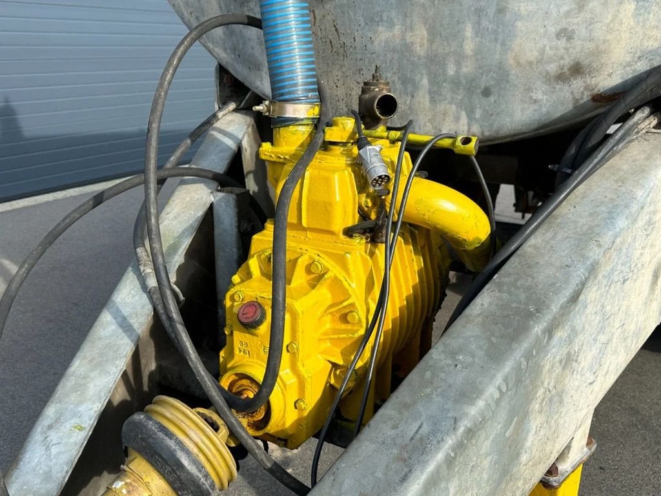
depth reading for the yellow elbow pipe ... 1.7m
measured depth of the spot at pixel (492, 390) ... 1.5m
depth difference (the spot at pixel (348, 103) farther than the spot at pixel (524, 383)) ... 0.6m
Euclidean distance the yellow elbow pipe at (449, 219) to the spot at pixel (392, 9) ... 0.5m
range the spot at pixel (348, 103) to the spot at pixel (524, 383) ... 0.8m
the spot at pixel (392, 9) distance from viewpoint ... 1.9m
